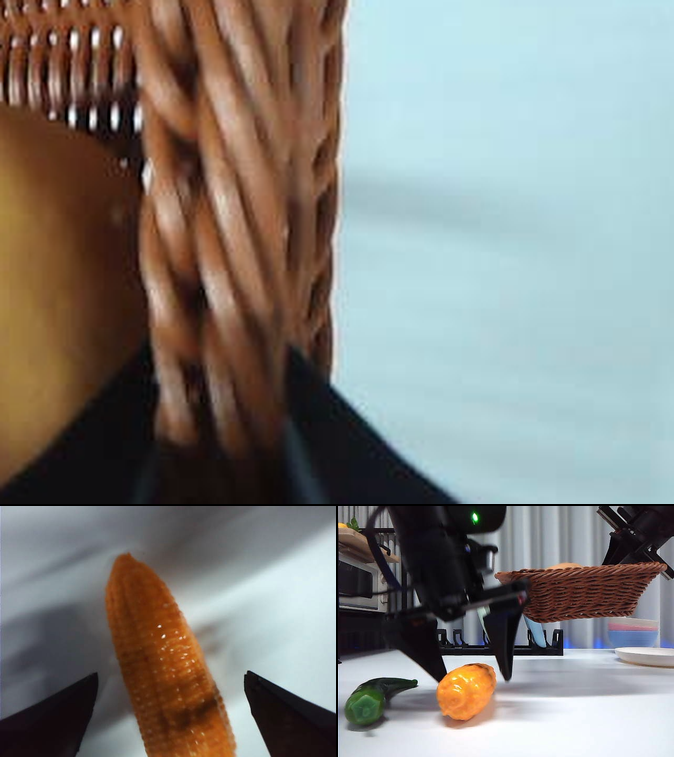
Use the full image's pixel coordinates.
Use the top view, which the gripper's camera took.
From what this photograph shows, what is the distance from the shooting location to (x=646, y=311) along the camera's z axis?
0.28 meters

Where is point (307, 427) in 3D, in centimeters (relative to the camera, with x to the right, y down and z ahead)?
(-0.3, 1.7, 10.6)

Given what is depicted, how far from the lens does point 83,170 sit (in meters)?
0.15

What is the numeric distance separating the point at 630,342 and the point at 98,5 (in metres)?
0.17

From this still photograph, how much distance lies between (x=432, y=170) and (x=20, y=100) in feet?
0.49

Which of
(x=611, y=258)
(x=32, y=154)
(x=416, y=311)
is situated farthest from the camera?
(x=416, y=311)

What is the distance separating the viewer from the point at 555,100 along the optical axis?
11.83 inches

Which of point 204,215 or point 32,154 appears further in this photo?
point 32,154

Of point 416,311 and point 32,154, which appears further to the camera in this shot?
point 416,311

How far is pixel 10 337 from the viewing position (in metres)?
0.13

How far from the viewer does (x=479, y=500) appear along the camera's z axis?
29.7 cm

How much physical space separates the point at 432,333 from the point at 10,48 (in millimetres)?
156

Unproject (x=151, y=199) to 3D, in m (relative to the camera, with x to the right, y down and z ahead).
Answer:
(-0.018, -0.005, 0.104)

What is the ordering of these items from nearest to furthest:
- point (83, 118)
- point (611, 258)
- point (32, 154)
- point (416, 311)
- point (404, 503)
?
1. point (404, 503)
2. point (32, 154)
3. point (83, 118)
4. point (611, 258)
5. point (416, 311)

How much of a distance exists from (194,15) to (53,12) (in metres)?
0.10

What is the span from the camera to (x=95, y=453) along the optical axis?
0.320 feet

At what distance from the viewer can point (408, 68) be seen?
0.32 meters

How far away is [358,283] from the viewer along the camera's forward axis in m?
0.32

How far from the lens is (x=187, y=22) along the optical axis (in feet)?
0.34

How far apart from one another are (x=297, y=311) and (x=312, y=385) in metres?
0.01

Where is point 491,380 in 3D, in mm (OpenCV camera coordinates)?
(41, 34, 299)

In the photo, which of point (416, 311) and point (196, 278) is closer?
point (196, 278)

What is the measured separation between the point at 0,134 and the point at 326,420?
66 mm
